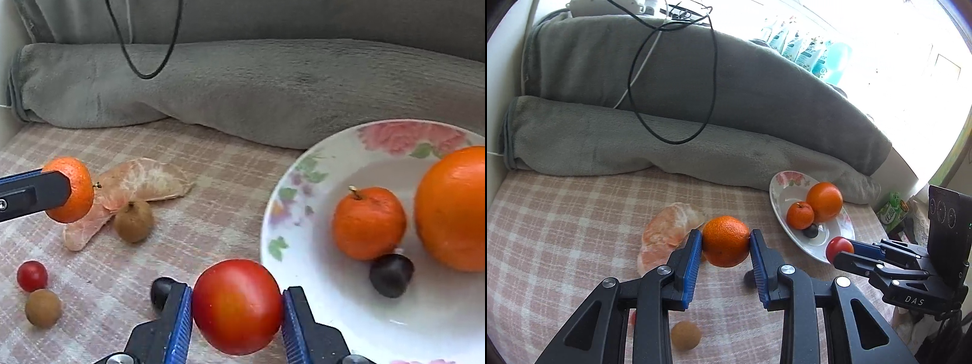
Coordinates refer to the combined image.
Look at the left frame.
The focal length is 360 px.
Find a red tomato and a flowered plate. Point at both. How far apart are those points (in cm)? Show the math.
Red tomato: pixel (238, 305), depth: about 10.8 cm
Flowered plate: pixel (452, 333), depth: about 14.6 cm
Difference across the image: about 11.2 cm
Depth difference = 14.6 - 10.8 = 3.8 cm
Straight-line distance = sqrt(difference across the image^2 + depth difference^2) = sqrt(11.2^2 + 3.8^2) = 11.8 cm
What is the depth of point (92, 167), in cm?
31.9
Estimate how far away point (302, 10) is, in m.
0.232
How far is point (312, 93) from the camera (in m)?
0.232
